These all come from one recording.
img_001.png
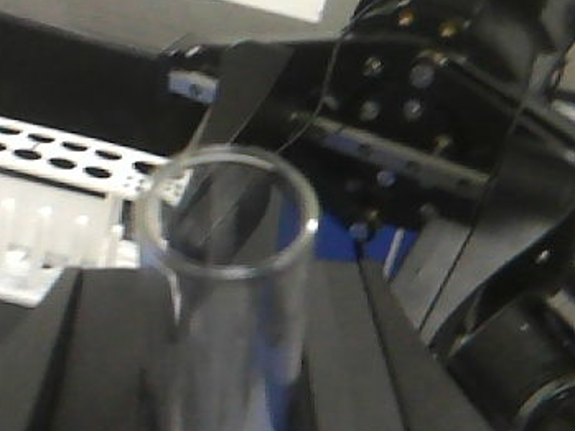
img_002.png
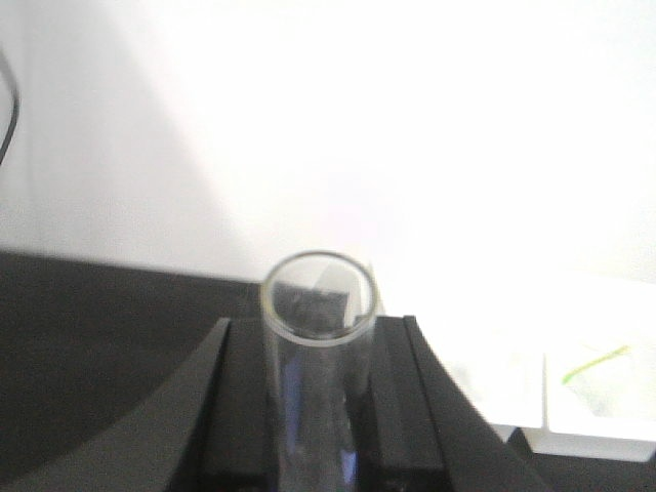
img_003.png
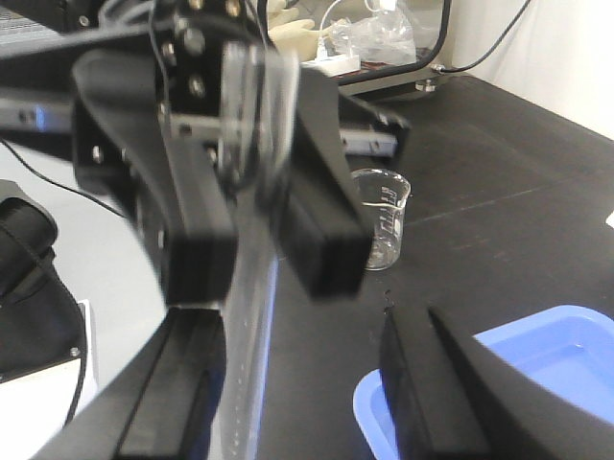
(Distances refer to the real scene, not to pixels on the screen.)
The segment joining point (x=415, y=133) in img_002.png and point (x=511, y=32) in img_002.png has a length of 16.3 centimetres.
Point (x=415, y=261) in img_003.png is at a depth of 57.7 centimetres.
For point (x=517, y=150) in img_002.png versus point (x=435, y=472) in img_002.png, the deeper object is point (x=517, y=150) in img_002.png.
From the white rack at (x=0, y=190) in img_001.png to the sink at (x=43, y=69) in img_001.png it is 65.3 centimetres.
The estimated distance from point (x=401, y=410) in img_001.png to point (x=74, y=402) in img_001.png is 3.5 centimetres.
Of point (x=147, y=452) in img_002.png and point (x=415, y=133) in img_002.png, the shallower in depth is point (x=147, y=452) in img_002.png.
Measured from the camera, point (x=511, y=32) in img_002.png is 61.8 centimetres away.
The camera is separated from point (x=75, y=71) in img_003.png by 12.9 centimetres.
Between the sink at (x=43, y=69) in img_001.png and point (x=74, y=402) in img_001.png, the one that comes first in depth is point (x=74, y=402) in img_001.png.
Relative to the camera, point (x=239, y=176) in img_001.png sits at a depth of 11.1 centimetres.
